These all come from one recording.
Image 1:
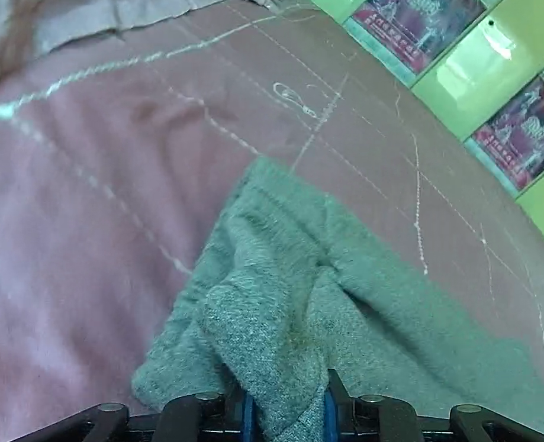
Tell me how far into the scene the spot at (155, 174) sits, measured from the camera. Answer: 0.206 m
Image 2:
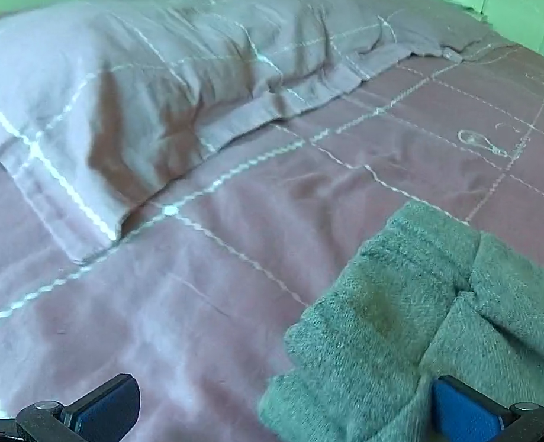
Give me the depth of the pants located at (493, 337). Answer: 0.147 m
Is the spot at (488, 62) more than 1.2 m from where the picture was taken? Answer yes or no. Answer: No
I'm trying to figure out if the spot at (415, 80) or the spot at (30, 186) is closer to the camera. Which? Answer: The spot at (30, 186)
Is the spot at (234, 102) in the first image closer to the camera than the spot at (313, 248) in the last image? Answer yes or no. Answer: No
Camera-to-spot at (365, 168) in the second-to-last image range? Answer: 0.419 m
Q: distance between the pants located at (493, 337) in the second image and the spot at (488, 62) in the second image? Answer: 0.770 m
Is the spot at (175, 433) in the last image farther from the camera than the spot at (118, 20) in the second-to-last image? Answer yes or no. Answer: No
